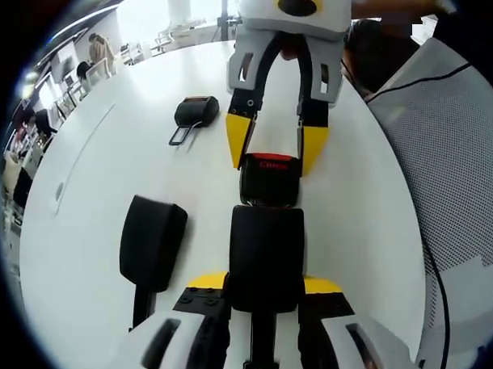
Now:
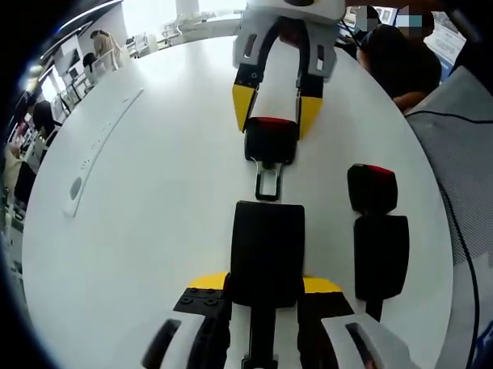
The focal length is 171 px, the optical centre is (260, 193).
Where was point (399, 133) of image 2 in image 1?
[351, 120]
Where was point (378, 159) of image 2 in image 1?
hidden
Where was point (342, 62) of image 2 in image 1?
hidden
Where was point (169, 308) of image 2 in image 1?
[97, 279]
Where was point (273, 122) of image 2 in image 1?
moved
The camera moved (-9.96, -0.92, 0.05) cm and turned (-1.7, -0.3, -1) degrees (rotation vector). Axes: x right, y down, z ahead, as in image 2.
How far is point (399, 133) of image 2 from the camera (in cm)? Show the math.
Same point in image 1: (351, 120)
Lens distortion: too large to triangulate
Estimated depth ≈ 20.7 cm
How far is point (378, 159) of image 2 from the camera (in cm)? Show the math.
Same point in image 1: hidden, so can't triangulate
Estimated depth ≈ 17.7 cm
